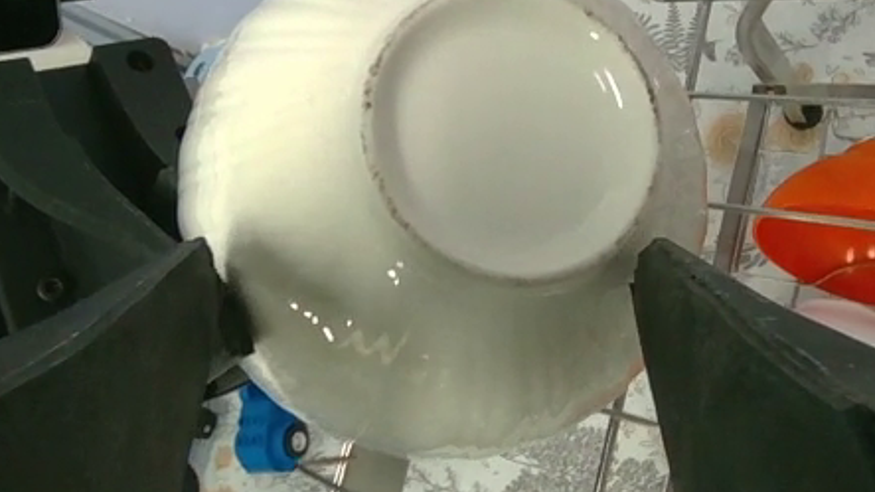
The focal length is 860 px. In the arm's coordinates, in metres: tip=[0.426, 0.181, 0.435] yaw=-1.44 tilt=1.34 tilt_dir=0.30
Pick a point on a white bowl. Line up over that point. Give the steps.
White bowl: pixel (447, 161)
Spot straight below the gripper: (424, 255)
Gap right in the picture ≈ 0.008 m
Gap up in the picture ≈ 0.014 m
Picture right, in the arm's axes = (cos(yaw), sin(yaw)) = (cos(-1.44), sin(-1.44)) = (0.130, -0.991)
Picture up, in the arm's axes = (-sin(yaw), cos(yaw)) = (0.991, 0.130)
Move = gap right × picture right + gap up × picture up = 0.008 × (0.130, -0.991) + 0.014 × (0.991, 0.130) = (0.015, -0.006) m
Goal = tip + move = (0.426, 0.181) + (0.015, -0.006) = (0.441, 0.175) m
Distance to move = √(0.015² + (-0.006)²) = 0.016 m
Lined up already (within 0.02 m)? 0.016 < 0.02, so yes
